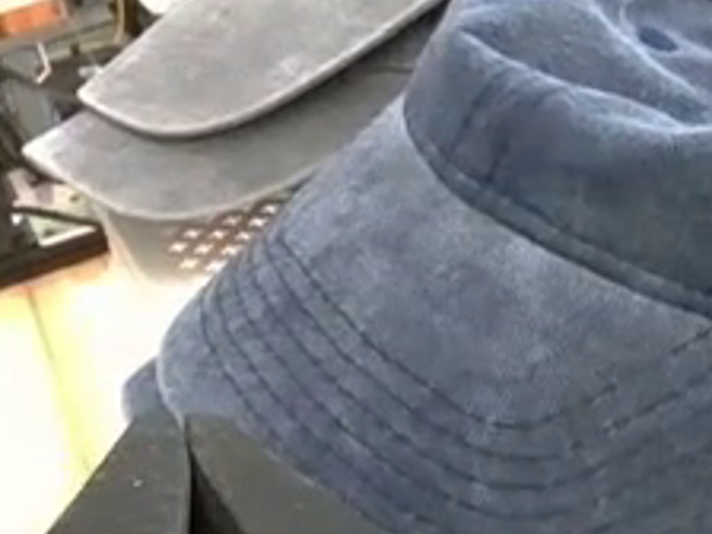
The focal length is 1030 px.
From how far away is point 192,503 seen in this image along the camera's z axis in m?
0.087

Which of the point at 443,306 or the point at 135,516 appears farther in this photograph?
the point at 443,306

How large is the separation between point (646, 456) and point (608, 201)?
0.045 metres

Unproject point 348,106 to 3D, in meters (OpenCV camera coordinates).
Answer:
(-0.004, -0.049, 0.323)

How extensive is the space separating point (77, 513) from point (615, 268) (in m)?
0.137

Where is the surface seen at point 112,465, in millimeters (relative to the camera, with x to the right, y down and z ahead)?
(-21, 17, 88)

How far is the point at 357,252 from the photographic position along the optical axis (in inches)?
8.49

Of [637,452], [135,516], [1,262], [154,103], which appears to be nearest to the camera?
[135,516]

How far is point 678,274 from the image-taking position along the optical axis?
0.193 m

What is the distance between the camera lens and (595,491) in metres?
0.193

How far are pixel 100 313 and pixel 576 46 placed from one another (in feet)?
1.673

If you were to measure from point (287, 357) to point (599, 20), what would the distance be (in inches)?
3.71

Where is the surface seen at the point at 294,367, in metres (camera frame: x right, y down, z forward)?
(-0.013, 0.020, 0.206)

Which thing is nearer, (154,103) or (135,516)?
(135,516)

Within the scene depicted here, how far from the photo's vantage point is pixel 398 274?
209mm

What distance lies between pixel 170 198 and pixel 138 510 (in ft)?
0.831

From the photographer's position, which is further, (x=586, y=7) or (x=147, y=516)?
(x=586, y=7)

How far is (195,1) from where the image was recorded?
1.150 ft

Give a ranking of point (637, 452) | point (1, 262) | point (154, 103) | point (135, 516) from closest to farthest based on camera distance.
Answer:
point (135, 516) → point (637, 452) → point (154, 103) → point (1, 262)

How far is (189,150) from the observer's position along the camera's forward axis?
1.104ft

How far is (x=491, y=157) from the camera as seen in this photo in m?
0.207

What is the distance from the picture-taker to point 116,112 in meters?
0.343

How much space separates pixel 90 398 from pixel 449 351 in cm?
43.4
